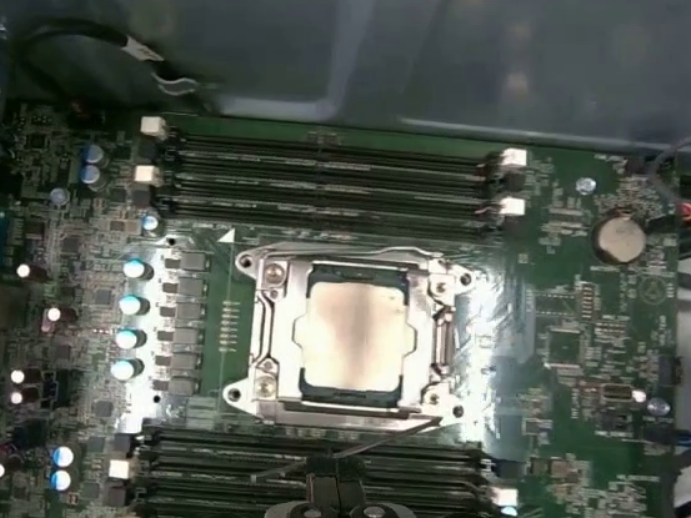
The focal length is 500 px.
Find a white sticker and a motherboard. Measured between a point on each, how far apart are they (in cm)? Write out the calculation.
White sticker: at (135, 46), depth: about 17.2 cm
Motherboard: at (254, 296), depth: about 21.2 cm
Gap in the image plane: about 9.6 cm
Depth gap = 21.2 - 17.2 = 4.0 cm
Distance = sqrt(gap in the image plane^2 + depth gap^2) = sqrt(9.6^2 + 4.0^2) = 10.4 cm
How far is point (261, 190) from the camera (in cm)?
21.4
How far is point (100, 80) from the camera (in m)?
0.195
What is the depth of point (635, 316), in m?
0.218
